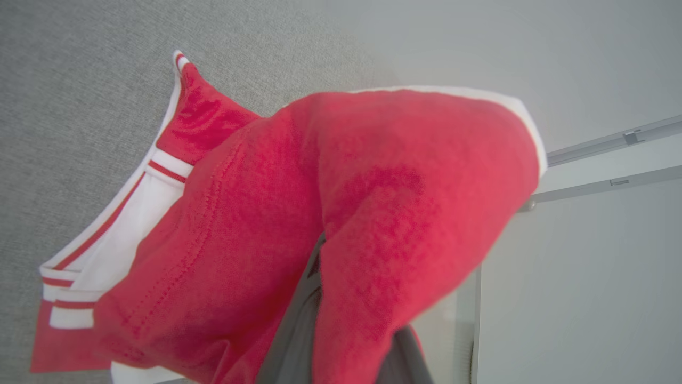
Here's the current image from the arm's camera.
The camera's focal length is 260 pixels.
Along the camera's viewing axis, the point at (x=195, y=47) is 17.4cm out.
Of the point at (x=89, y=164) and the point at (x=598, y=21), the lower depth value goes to the point at (x=89, y=164).
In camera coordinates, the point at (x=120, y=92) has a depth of 14.6cm.
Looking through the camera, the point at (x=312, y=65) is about 23.4cm away.
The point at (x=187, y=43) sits 17.1cm from the camera.
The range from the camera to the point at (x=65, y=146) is 12.8cm.
